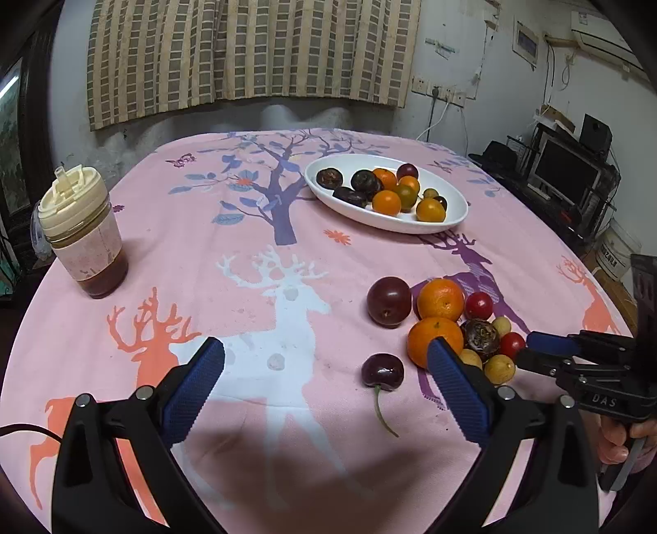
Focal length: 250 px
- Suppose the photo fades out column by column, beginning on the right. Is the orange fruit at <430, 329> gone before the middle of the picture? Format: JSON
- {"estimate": "yes"}
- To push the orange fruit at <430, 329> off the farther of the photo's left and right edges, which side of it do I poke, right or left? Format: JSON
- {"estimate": "right"}
